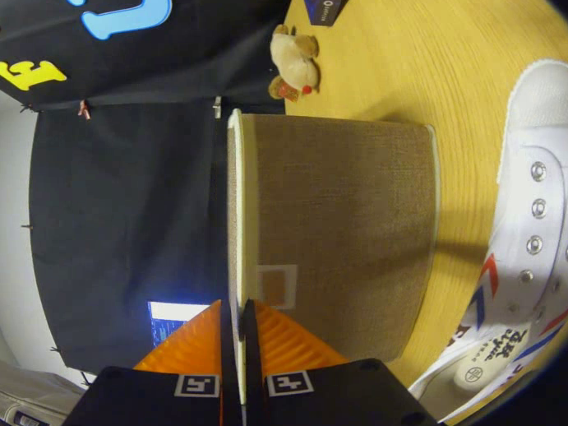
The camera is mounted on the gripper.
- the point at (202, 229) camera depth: 1116 mm.
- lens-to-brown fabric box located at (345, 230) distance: 183 mm.
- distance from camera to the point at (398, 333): 227 mm.
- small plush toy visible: Yes.
